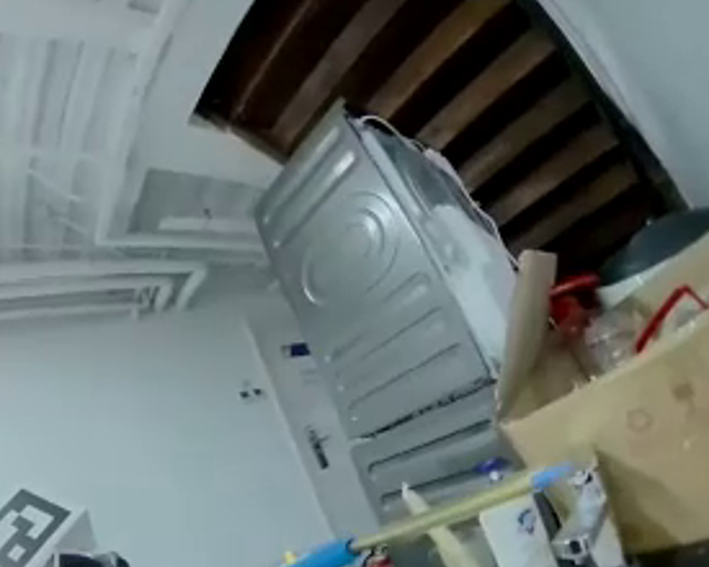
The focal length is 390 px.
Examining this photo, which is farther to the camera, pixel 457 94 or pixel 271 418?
pixel 271 418

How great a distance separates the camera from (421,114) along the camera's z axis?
1.861 meters

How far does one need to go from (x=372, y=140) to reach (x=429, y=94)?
0.881 metres

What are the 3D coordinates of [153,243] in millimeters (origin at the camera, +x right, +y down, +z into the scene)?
(-1095, -260, 2054)

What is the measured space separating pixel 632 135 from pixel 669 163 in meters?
0.238

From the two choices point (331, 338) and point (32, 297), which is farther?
point (32, 297)

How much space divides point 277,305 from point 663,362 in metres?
3.093

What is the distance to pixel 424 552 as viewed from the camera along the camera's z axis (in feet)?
2.728

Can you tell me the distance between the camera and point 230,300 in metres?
3.005

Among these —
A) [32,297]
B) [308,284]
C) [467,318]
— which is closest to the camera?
[467,318]

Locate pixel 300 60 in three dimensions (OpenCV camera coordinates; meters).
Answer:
(-0.225, -0.988, 1.692)

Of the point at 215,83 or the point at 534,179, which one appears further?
the point at 534,179

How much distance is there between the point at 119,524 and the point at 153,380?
0.909m

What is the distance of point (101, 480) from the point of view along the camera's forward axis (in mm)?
1650

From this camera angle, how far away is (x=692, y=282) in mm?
730

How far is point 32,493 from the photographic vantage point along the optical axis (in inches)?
6.77

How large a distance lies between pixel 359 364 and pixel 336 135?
62.3cm

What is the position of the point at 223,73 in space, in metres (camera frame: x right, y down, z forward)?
(-0.589, -1.004, 1.767)

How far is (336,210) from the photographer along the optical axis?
1.079m

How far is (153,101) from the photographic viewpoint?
1488 millimetres

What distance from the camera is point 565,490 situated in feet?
1.437

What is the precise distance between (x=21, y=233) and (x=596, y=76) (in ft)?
10.226

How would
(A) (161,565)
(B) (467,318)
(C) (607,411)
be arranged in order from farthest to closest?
1. (A) (161,565)
2. (B) (467,318)
3. (C) (607,411)
